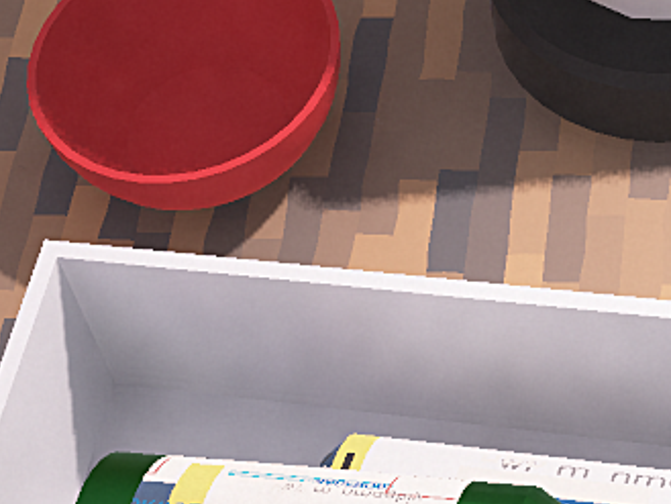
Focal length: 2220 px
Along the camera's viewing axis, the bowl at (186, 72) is eighty centimetres out.
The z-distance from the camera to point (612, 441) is sixty-eight centimetres.
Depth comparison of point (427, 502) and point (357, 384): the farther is point (357, 384).
